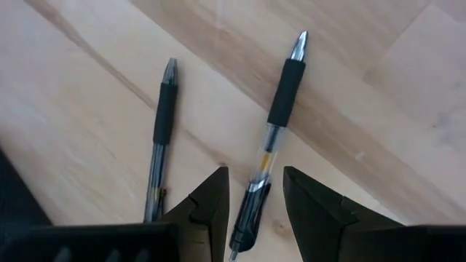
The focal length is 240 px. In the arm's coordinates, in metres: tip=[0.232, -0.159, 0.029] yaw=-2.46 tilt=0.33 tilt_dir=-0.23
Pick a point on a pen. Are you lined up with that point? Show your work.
Pen: at (242, 240)
Spot straight below the gripper: (263, 158)
Gap right in the picture: about -0.013 m
Gap up in the picture: about -0.053 m
Picture right, in the arm's axes = (cos(yaw), sin(yaw)) = (cos(-2.46), sin(-2.46)) = (-0.777, -0.630)
Picture up, in the arm's axes = (-sin(yaw), cos(yaw)) = (0.630, -0.777)
Move = gap right * picture right + gap up * picture up = -0.013 * (-0.777, -0.630) + (-0.053) * (0.630, -0.777) = (-0.023, 0.049) m
Goal = tip + move = (0.232, -0.159) + (-0.023, 0.049) = (0.209, -0.110) m
Length of the move = sqrt((-0.023)^2 + 0.049^2) = 0.054 m
Lined up (within 0.02 m)? 0.054 >= 0.02, so no
